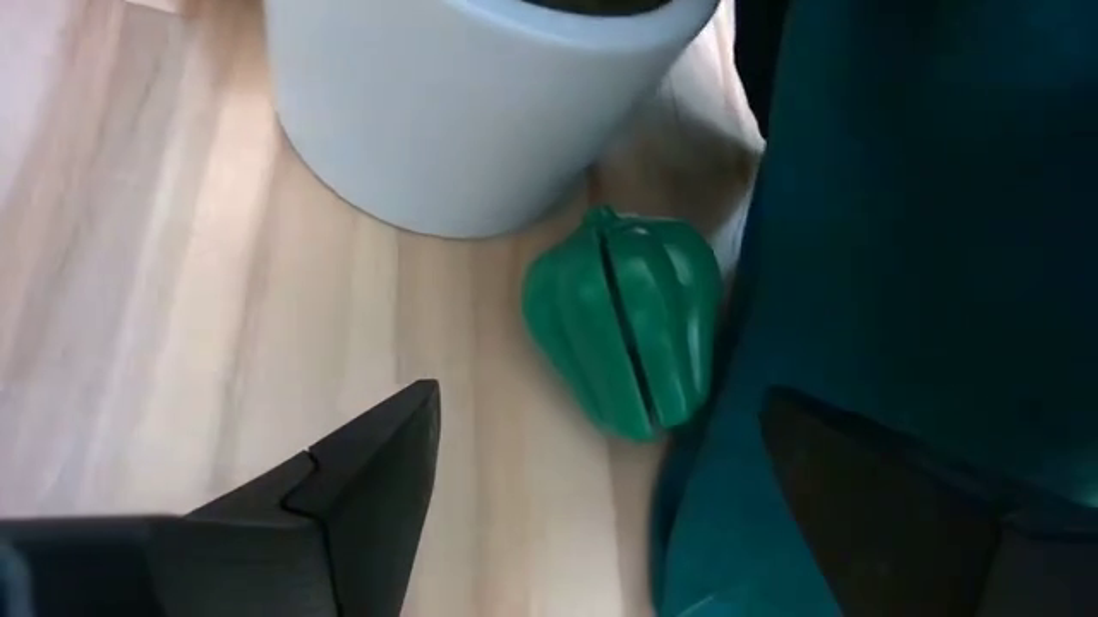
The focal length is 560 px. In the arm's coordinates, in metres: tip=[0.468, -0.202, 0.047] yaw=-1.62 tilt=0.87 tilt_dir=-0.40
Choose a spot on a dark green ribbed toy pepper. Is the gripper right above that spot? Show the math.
Dark green ribbed toy pepper: pixel (621, 321)
Where the gripper would land: (520, 449)
Offset right in the picture ≈ 0.010 m
Offset up in the picture ≈ 0.023 m
Picture right, in the arm's axes = (cos(yaw), sin(yaw)) = (cos(-1.62), sin(-1.62)) = (-0.049, -0.999)
Picture up, in the arm's axes = (-sin(yaw), cos(yaw)) = (0.999, -0.049)
Move = offset right × picture right + offset up × picture up = 0.010 × (-0.049, -0.999) + 0.023 × (0.999, -0.049) = (0.022, -0.011) m
Goal = tip + move = (0.468, -0.202) + (0.022, -0.011) = (0.490, -0.213) m
Distance to move = √(0.022² + (-0.011)²) = 0.025 m
Lined up (within 0.02 m)? 0.025 ≥ 0.02, so no
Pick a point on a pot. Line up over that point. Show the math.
Pot: pixel (472, 103)
Where the gripper would land: (520, 449)
Offset right in the picture ≈ -0.034 m
Offset up in the picture ≈ 0.052 m
Picture right, in the arm's axes = (cos(yaw), sin(yaw)) = (cos(-1.62), sin(-1.62)) = (-0.049, -0.999)
Picture up, in the arm's axes = (-sin(yaw), cos(yaw)) = (0.999, -0.049)
Move = offset right × picture right + offset up × picture up = -0.034 × (-0.049, -0.999) + 0.052 × (0.999, -0.049) = (0.054, 0.031) m
Goal = tip + move = (0.468, -0.202) + (0.054, 0.031) = (0.522, -0.171) m
Distance to move = √(0.054² + 0.031²) = 0.062 m
Lined up to begin with (within 0.02 m)? 0.062 ≥ 0.02, so no
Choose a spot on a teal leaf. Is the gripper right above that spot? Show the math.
Teal leaf: pixel (910, 225)
Where the gripper would land: (520, 449)
Offset right in the picture ≈ 0.040 m
Offset up in the picture ≈ 0.027 m
Picture right, in the arm's axes = (cos(yaw), sin(yaw)) = (cos(-1.62), sin(-1.62)) = (-0.049, -0.999)
Picture up, in the arm's axes = (-sin(yaw), cos(yaw)) = (0.999, -0.049)
Move = offset right × picture right + offset up × picture up = 0.040 × (-0.049, -0.999) + 0.027 × (0.999, -0.049) = (0.025, -0.041) m
Goal = tip + move = (0.468, -0.202) + (0.025, -0.041) = (0.493, -0.243) m
Distance to move = √(0.025² + (-0.041)²) = 0.048 m
Lined up (within 0.02 m)? 0.048 ≥ 0.02, so no
